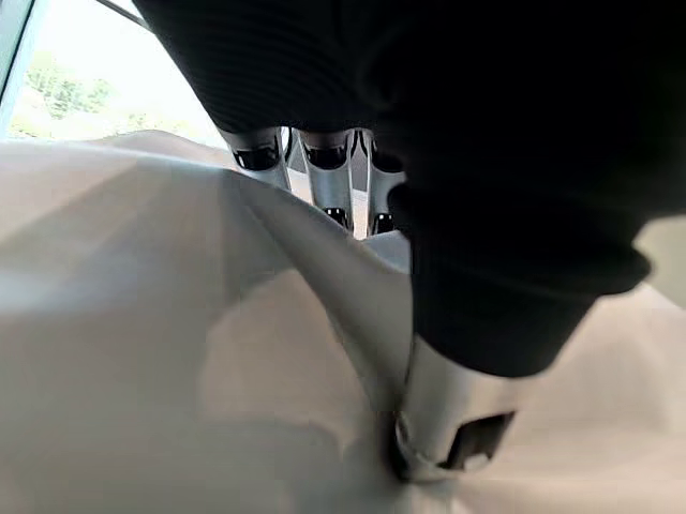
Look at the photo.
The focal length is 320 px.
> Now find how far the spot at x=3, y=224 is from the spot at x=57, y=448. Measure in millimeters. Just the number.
102
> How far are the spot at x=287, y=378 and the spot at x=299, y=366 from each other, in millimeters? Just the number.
5
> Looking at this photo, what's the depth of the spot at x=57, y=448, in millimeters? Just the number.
76
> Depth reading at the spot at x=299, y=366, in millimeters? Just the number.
106
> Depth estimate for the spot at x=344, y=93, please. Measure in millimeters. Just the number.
70
